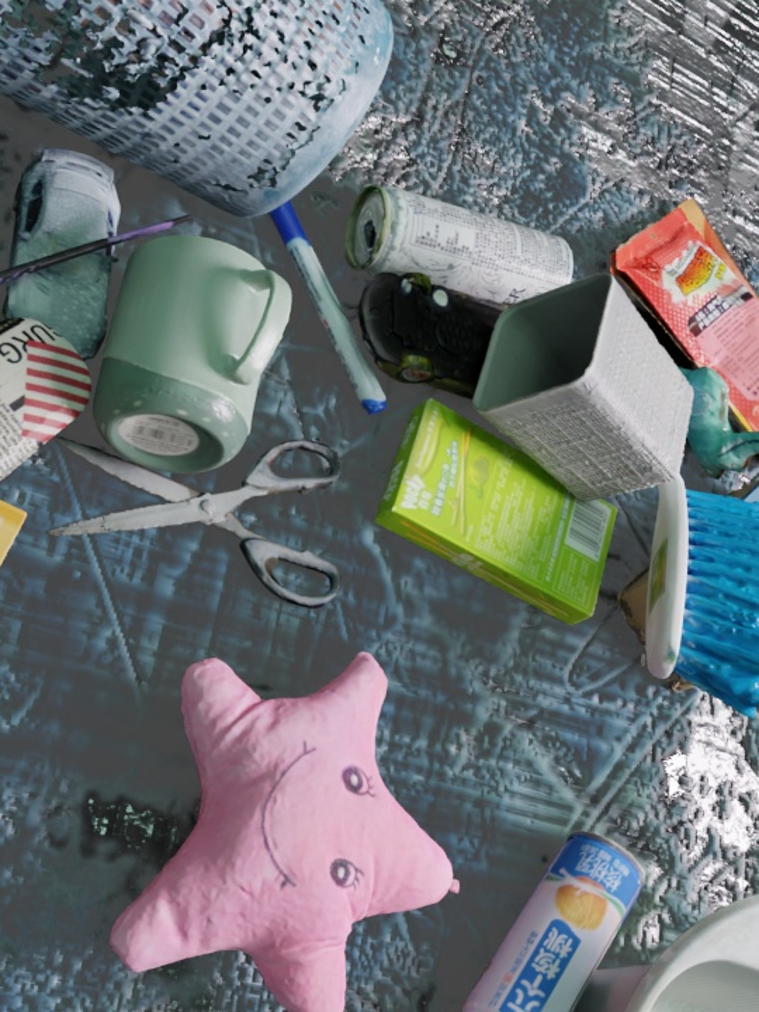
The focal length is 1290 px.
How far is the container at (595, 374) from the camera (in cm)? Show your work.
Opposite edges: (587, 276), (587, 500)
Physical size ≈ 14.0 cm
Size in the image = 500 − 276 = 224 px
Distance from the camera = focal length × physical size / size in the image = 1290 × 14.0 / 224 = 80.6 cm
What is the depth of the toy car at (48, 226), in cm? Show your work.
Opposite edges: (97, 159), (75, 350)
Physical size ≈ 10.5 cm
Size in the image = √((97 − 75)² + (350 − 159)²) = 192 px
Distance from the camera = focal length × physical size / size in the image = 1290 × 10.5 / 192 = 70.5 cm
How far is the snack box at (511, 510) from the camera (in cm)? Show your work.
Opposite edges: (396, 454), (606, 565)
Physical size ≈ 15.2 cm
Size in the image = √((606 − 396)² + (565 − 454)²) = 238 px
Distance from the camera = focal length × physical size / size in the image = 1290 × 15.2 / 238 = 82.4 cm
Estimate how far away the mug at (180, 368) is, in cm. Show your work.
Opposite edges: (224, 241), (148, 468)
Physical size ≈ 12.8 cm
Size in the image = √((224 − 148)² + (468 − 241)²) = 239 px
Distance from the camera = focal length × physical size / size in the image = 1290 × 12.8 / 239 = 69.1 cm
